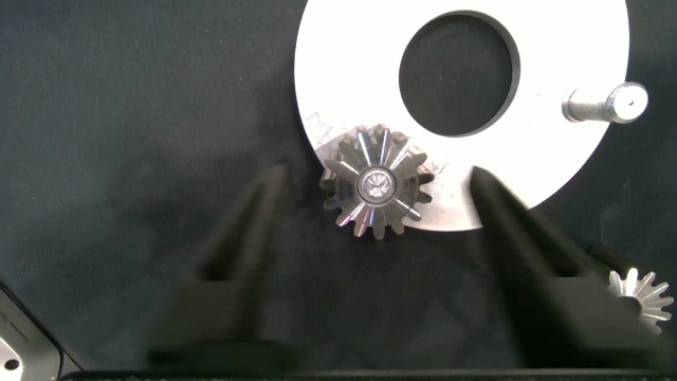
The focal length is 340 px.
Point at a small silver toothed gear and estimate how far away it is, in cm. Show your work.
Position in the image: (372, 178)
Edge pixels: (354, 220), (406, 137)
Apparent span = √((406 − 354)² + (220 − 137)²) = 98 px
Physical span ≈ 3.5 cm
Depth = focal length × physical span / apparent span = 340 × 3.5 / 98 = 12.1 cm
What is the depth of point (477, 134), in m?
0.148
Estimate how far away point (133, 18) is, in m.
0.145
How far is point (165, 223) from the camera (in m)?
0.170
